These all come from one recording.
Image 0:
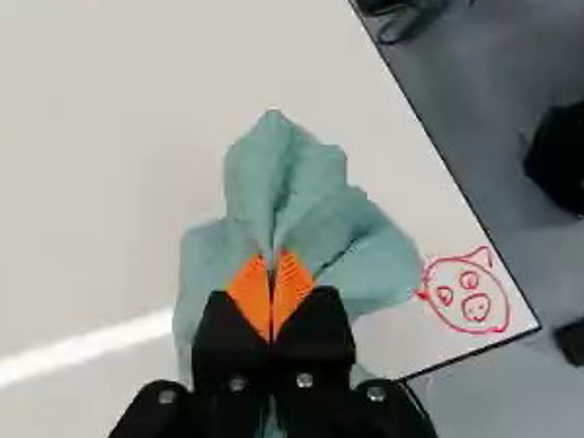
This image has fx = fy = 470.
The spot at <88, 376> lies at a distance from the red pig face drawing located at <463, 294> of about 27.1 cm.
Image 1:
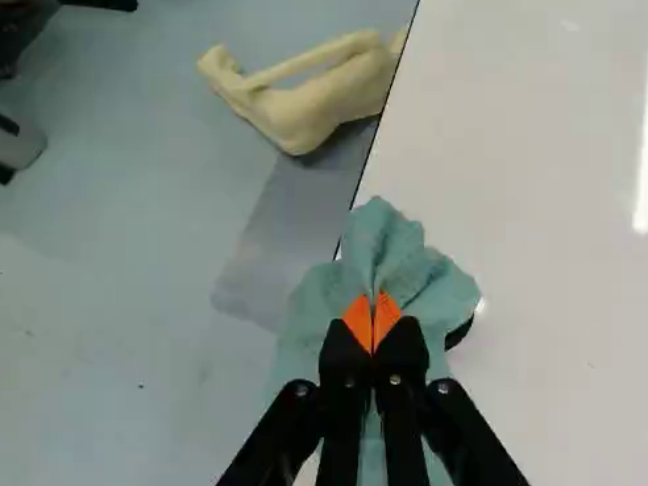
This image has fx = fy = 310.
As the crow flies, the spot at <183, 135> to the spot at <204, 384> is 103.4 cm.
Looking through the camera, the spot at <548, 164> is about 28.5 cm away.
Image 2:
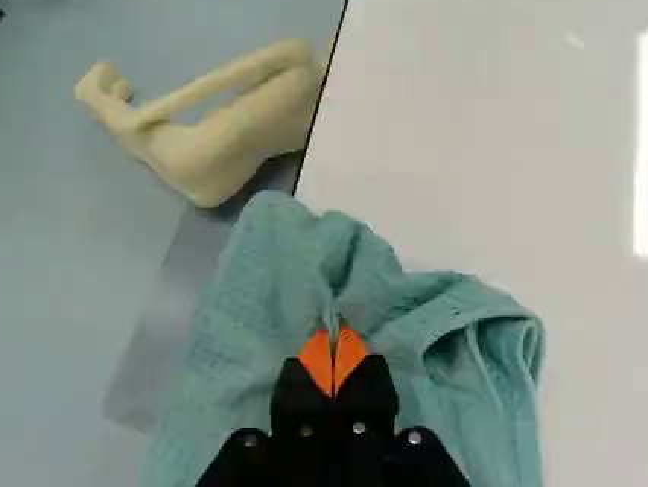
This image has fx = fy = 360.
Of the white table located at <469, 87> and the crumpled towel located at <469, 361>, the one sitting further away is the white table.
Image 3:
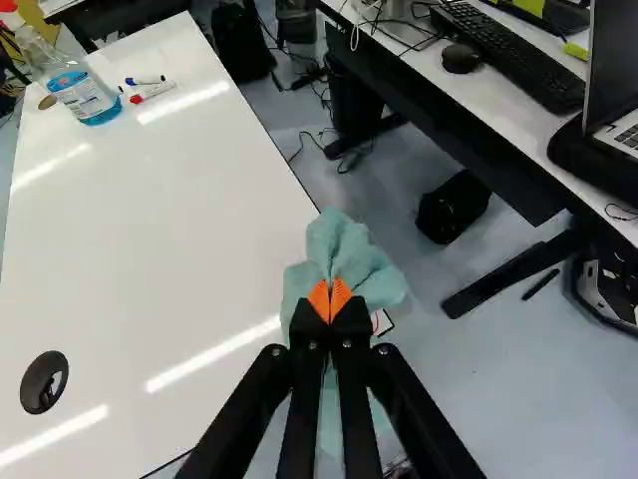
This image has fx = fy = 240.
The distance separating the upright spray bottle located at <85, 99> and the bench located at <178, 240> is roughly 47.1 cm.
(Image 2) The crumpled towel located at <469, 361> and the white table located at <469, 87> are 17.8 cm apart.
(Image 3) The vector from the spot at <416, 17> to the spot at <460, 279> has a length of 97.9 cm.
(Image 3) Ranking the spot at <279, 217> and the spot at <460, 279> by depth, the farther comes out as the spot at <460, 279>.
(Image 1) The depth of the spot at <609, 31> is 32.4 cm.
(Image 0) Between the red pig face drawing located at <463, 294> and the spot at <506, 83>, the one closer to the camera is the red pig face drawing located at <463, 294>.
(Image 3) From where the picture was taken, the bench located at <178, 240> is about 41.0 cm away.
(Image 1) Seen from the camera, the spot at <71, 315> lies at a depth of 129.5 cm.
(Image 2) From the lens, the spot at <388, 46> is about 26.9 cm away.
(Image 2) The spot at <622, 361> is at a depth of 17.2 cm.
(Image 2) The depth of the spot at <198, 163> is 91.7 cm.
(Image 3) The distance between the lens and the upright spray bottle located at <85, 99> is 53.1 cm.
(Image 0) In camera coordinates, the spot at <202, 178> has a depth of 38.7 cm.
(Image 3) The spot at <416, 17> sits 58.3 cm from the camera.
